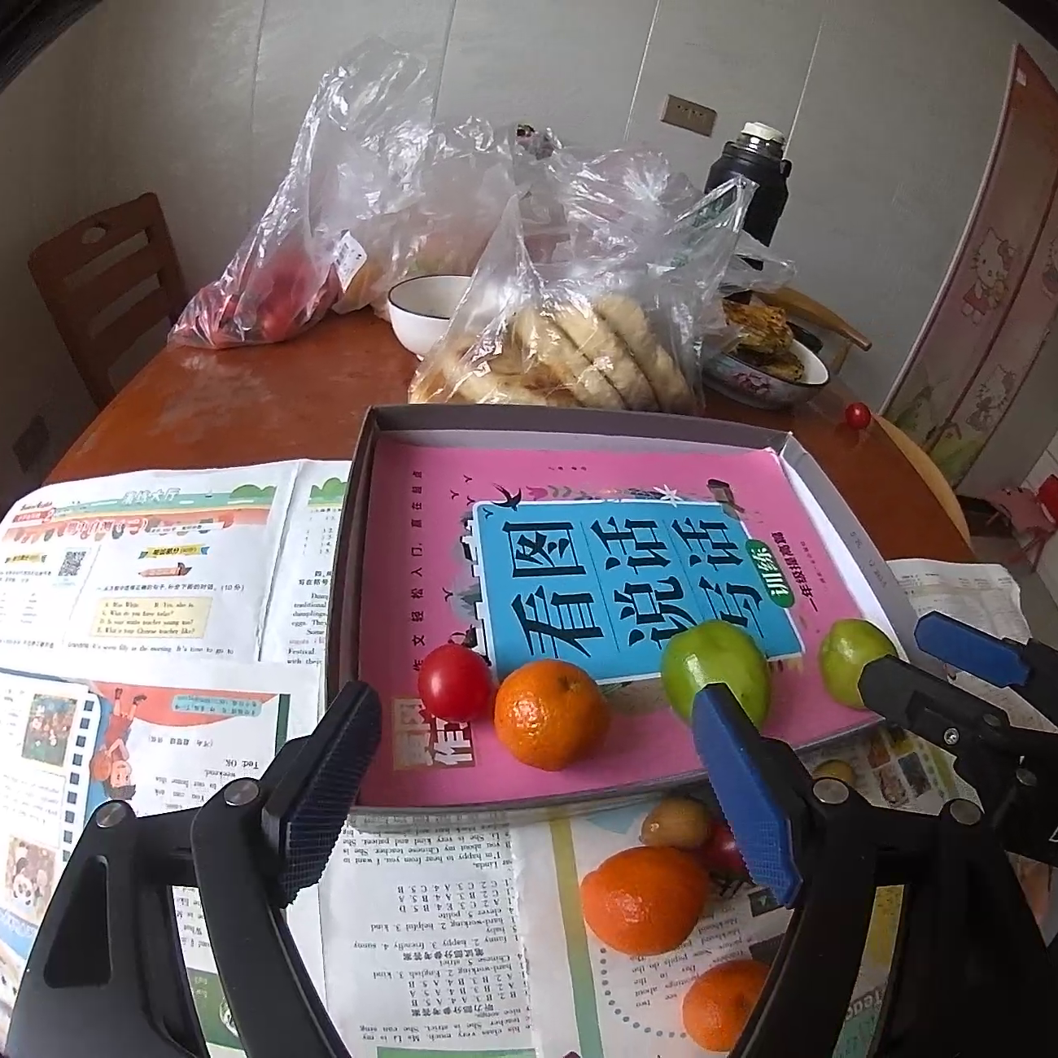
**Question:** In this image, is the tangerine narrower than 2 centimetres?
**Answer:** no

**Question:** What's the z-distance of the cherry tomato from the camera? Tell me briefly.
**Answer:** The depth is 17.7 centimetres.

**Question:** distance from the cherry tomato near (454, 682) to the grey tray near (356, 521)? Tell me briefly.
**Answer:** My estimate is 10.5 centimetres.

